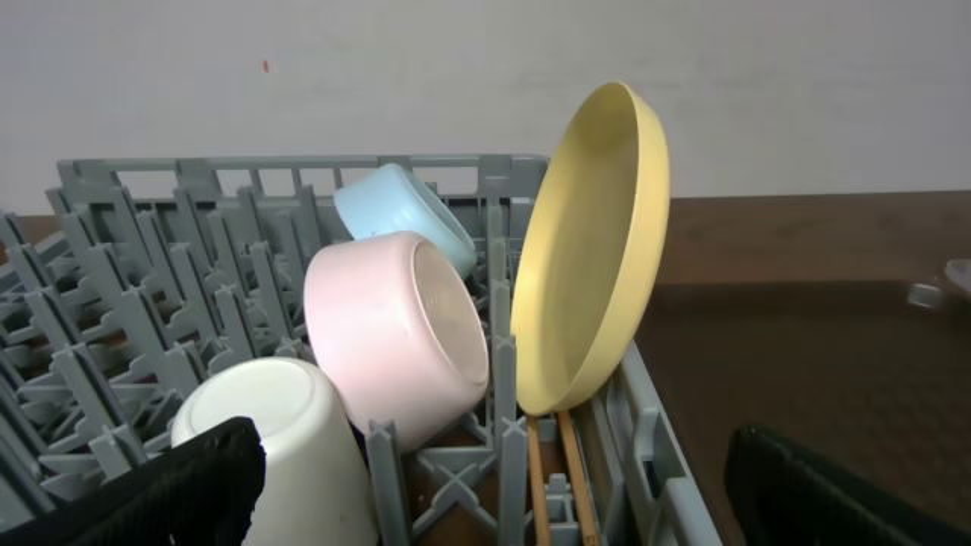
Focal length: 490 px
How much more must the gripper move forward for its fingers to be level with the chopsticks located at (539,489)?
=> Approx. 108mm.
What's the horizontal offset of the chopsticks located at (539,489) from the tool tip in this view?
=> Right: 26mm.
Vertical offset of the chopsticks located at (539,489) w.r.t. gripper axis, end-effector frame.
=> Down: 139mm.
